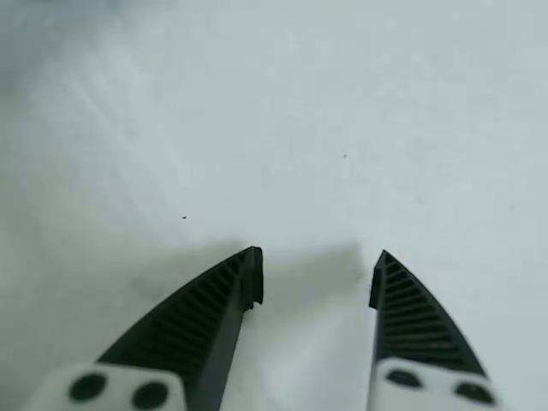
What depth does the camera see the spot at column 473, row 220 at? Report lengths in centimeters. It's about 13.3cm away.
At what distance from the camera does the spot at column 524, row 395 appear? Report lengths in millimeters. The spot at column 524, row 395 sits about 137mm away.
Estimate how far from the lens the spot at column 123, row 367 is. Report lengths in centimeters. Depth: 7.6cm.
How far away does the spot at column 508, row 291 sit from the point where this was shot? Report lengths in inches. Looks like 5.3in.
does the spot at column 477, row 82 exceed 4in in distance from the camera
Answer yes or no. Yes
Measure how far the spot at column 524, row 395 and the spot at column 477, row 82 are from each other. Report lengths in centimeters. Roughly 11.1cm.
